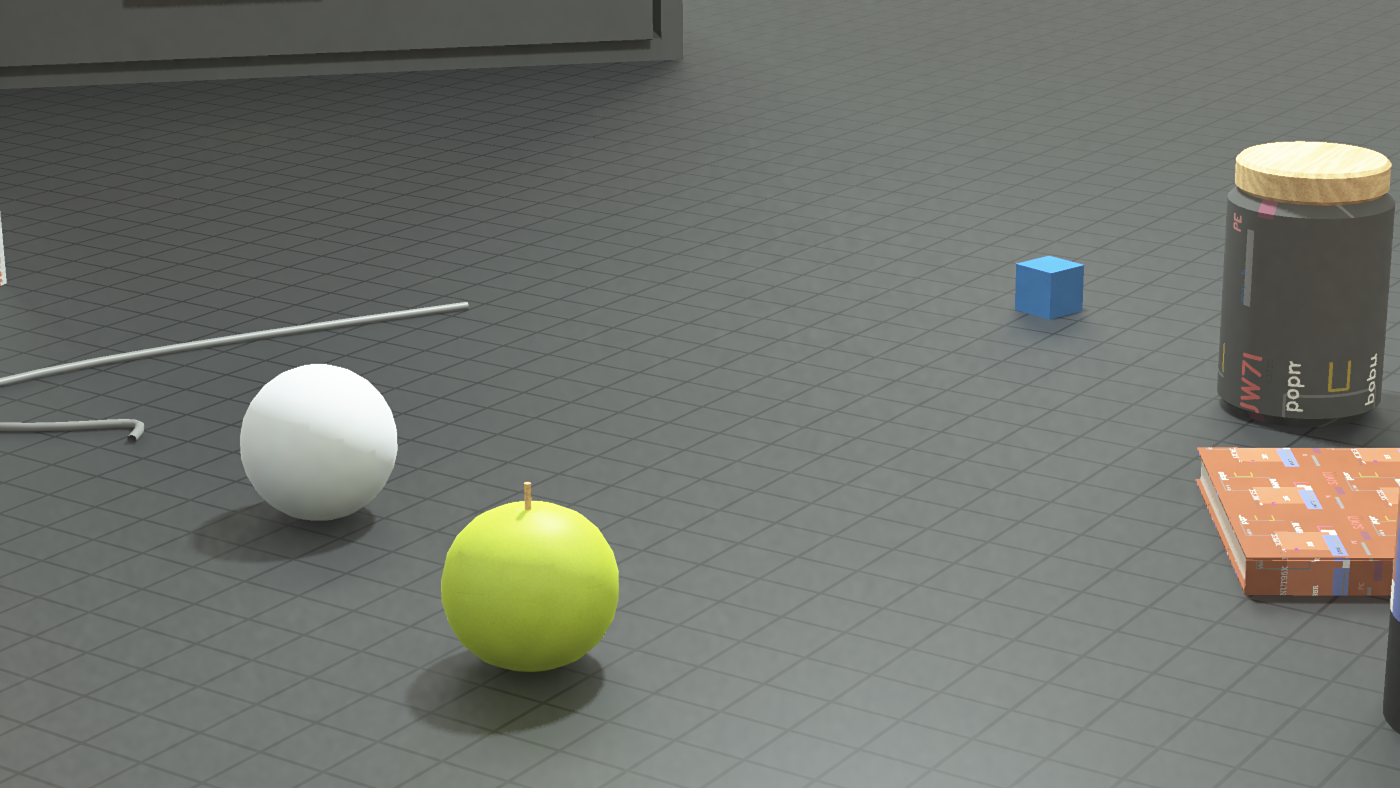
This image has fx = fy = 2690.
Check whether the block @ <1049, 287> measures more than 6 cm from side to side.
No
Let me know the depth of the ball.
112 cm
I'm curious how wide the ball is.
7 cm
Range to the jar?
124 cm
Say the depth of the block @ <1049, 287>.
143 cm
